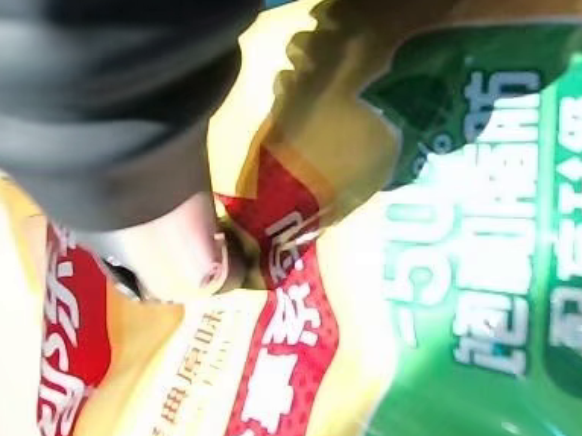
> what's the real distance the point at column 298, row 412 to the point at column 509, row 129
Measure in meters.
~0.07 meters
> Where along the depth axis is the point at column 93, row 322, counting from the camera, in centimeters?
~15 centimeters
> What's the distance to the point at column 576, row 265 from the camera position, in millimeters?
~81 millimeters
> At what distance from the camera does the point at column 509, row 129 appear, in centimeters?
~9 centimeters
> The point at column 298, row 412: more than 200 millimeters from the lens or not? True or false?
false
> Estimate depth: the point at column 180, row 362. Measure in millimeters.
~123 millimeters
